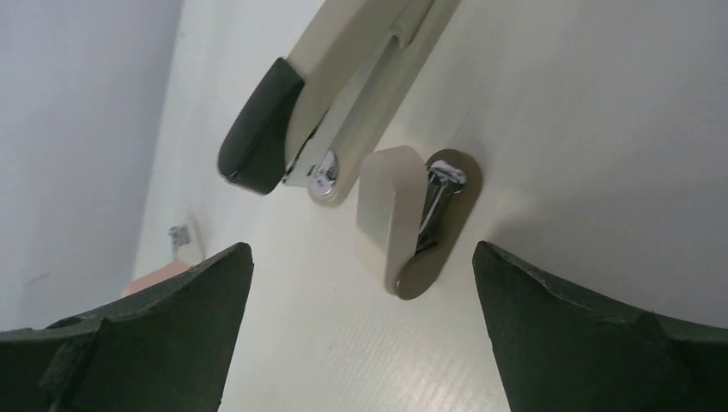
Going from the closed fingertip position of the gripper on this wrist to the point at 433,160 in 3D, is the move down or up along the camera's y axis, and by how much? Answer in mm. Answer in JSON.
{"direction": "up", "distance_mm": 38}

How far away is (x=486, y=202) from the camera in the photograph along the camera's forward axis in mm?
150

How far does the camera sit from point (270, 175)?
0.580 ft

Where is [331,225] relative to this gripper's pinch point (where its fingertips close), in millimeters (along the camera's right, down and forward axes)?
(-19, -6, 73)

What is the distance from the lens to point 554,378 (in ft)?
0.29

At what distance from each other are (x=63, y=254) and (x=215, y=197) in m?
0.42

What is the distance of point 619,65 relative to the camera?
118mm

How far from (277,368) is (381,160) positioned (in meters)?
0.20

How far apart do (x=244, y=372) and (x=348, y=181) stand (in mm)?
196

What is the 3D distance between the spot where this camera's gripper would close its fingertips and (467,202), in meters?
0.05

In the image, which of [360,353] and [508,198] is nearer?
[508,198]

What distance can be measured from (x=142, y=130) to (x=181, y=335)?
57.8 cm

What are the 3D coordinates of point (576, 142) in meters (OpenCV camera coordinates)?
(0.072, -0.022, 0.126)

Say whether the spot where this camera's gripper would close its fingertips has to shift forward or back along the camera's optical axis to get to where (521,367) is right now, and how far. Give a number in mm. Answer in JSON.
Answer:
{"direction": "back", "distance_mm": 44}

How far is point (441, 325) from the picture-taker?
163 mm

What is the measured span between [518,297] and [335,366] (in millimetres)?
143

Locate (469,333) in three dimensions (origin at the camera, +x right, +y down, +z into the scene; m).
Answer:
(0.042, 0.053, 0.153)

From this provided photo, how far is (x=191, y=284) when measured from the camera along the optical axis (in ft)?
0.32

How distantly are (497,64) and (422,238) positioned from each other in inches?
3.03

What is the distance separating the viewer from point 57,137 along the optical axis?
50.6cm

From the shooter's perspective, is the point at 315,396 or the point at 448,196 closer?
the point at 448,196

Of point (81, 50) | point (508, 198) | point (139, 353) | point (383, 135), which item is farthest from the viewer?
point (81, 50)

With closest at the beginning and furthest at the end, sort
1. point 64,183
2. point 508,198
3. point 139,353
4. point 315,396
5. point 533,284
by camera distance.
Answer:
point 139,353, point 533,284, point 508,198, point 315,396, point 64,183

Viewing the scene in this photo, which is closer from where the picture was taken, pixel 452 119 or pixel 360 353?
pixel 452 119

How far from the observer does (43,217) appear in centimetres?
54.5

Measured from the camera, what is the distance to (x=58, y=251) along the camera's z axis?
58.1 centimetres

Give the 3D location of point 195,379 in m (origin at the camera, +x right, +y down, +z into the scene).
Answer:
(-0.046, 0.046, 0.098)
